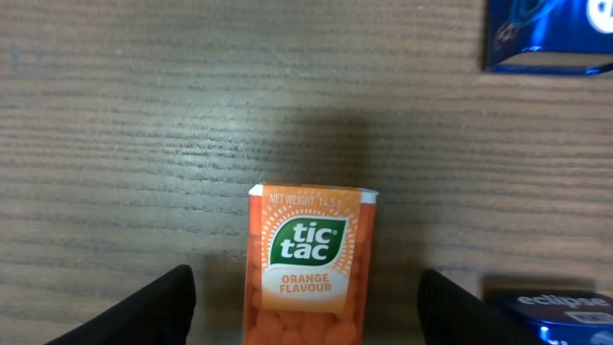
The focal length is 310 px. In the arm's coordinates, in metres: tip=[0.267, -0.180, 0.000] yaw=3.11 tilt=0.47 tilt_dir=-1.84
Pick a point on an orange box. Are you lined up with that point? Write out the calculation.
Orange box: at (311, 278)
Where the gripper would land: (300, 288)
Offset right in the picture ≈ 0.002 m
Offset up in the picture ≈ 0.010 m
Picture right, in the arm's axes = (cos(yaw), sin(yaw)) = (cos(3.11), sin(3.11)) = (-1.000, 0.032)
Picture up, in the arm's axes = (-sin(yaw), cos(yaw)) = (-0.032, -1.000)
Move = offset right × picture right + offset up × picture up = 0.002 × (-1.000, 0.032) + 0.010 × (-0.032, -1.000) = (-0.002, -0.010) m
Goal = tip + move = (0.267, -0.180) + (-0.002, -0.010) = (0.265, -0.190) m
Distance to move = √((-0.002)² + (-0.010)²) = 0.010 m
Lined up (within 0.02 m)? 0.010 < 0.02, so yes
